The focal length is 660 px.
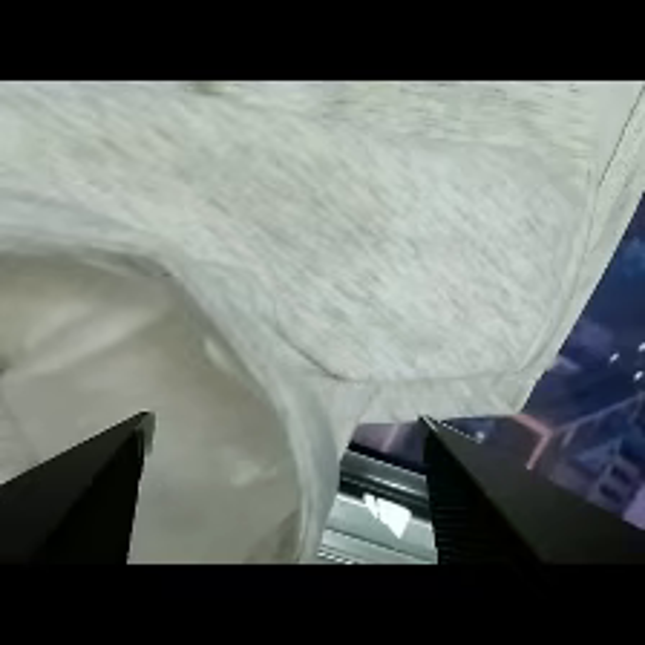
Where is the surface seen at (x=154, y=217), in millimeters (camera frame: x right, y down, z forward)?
(-54, -60, 283)

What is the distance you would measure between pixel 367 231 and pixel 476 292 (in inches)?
2.24

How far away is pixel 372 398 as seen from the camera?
12.54 inches

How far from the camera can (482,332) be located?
302 mm

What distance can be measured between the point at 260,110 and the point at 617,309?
0.181 m

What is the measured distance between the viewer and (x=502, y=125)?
270mm

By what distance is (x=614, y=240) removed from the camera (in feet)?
0.943

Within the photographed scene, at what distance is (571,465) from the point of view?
12.85 inches

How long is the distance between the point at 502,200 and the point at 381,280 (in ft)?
0.198

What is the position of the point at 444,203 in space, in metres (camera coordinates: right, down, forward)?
(0.070, -0.066, 0.280)

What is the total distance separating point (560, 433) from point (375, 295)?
0.382 ft

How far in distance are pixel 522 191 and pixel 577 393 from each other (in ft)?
0.334

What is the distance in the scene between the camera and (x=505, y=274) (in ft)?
0.956

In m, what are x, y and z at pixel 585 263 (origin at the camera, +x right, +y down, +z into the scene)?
(0.135, -0.042, 0.291)

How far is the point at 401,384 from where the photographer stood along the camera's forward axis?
314 millimetres

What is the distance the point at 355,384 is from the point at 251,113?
0.130 m

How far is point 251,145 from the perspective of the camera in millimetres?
272

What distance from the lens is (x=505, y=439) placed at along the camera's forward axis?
32.4 cm
